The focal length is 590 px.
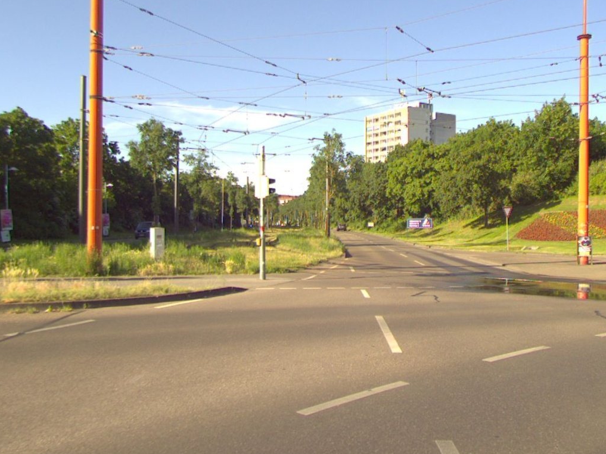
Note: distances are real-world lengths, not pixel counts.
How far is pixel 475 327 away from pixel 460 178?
160 ft

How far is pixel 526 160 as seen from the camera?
199 feet

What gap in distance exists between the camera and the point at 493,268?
75.3 feet

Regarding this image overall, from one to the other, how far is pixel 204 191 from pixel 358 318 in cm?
5223

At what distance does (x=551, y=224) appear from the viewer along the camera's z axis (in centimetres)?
5145

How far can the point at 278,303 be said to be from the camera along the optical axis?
36.5ft

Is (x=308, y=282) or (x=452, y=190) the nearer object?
(x=308, y=282)

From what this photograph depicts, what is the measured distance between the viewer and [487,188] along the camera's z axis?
55195 millimetres

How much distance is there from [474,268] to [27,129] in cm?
4315

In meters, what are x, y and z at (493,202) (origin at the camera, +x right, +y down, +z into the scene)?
(20.62, -2.56, 63.82)

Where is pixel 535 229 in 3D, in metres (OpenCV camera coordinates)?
(19.89, 0.20, 50.51)

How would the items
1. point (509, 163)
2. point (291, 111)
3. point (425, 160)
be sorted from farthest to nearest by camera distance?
point (425, 160) → point (509, 163) → point (291, 111)

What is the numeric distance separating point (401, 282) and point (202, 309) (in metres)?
7.88

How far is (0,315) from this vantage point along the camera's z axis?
9184 mm

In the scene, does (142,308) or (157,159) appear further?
(157,159)

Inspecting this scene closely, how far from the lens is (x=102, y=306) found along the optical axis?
10.2 meters

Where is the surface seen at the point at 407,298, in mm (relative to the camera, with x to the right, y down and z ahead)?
(2207, 1459, 12507)

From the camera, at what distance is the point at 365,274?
757 inches

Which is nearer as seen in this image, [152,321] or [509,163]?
[152,321]

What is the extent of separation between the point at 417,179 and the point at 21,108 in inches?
1679

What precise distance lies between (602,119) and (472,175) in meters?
20.1

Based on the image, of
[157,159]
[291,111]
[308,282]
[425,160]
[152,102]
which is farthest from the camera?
[425,160]

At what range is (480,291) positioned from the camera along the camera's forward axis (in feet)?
47.7
